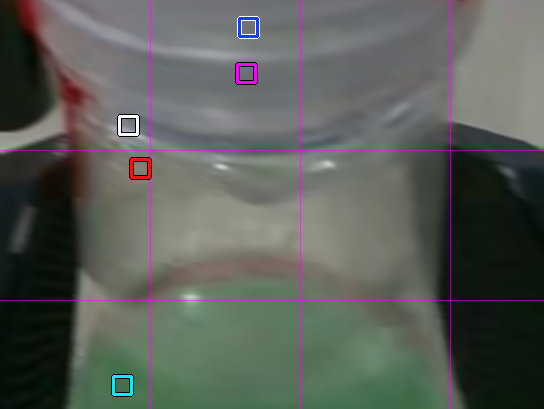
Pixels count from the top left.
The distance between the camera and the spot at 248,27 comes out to 0.061 metres.
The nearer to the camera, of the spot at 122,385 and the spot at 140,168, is the spot at 140,168.
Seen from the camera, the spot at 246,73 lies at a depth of 0.064 metres.
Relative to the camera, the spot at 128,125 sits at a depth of 0.073 metres.
